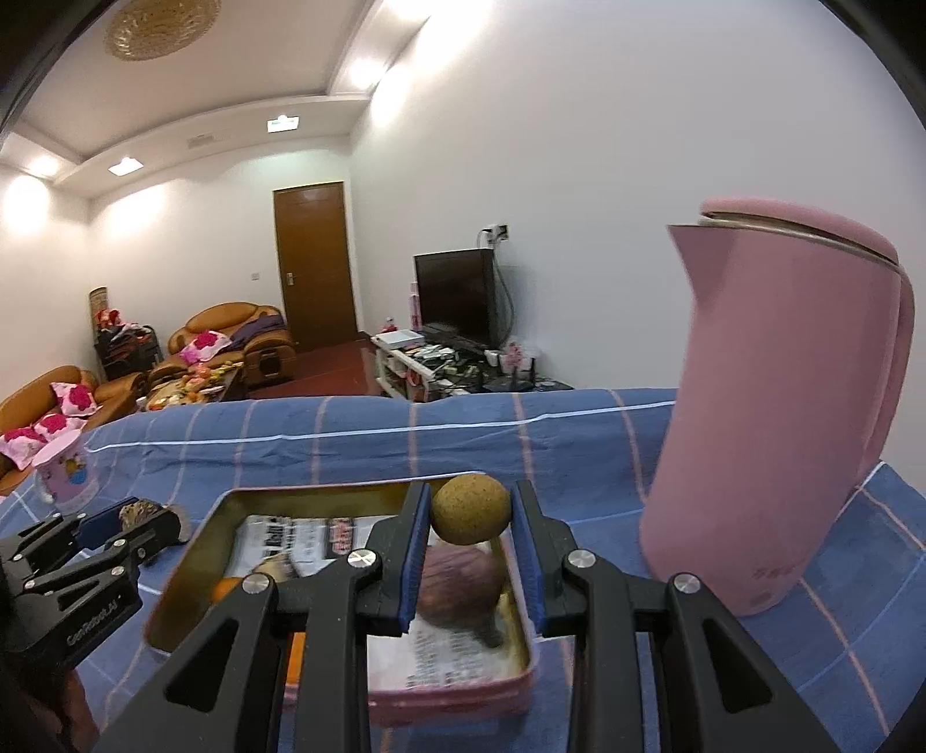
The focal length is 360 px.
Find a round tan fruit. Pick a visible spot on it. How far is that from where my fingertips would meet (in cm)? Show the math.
Where the fingertips would meet: at (469, 497), depth ≈ 12.9 cm
Round tan fruit: at (472, 508), depth ≈ 11.0 cm
Ahead = object depth - fingertip depth = 11.0 - 12.9 = -1.9 cm
Right of the fingertips ≈ 0.1 cm
Down from the fingertips ≈ -0.2 cm
Straight-line distance = sqrt(ahead^2 + right^2 + down^2) = sqrt((-1.9)^2 + 0.1^2 + (-0.2)^2) = 1.9 cm
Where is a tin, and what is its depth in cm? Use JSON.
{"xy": [192, 554], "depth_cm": 16.1}
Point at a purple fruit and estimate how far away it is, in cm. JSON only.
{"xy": [460, 585], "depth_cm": 15.1}
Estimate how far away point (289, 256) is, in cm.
362.1
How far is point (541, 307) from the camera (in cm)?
142.3
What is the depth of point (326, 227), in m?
3.748
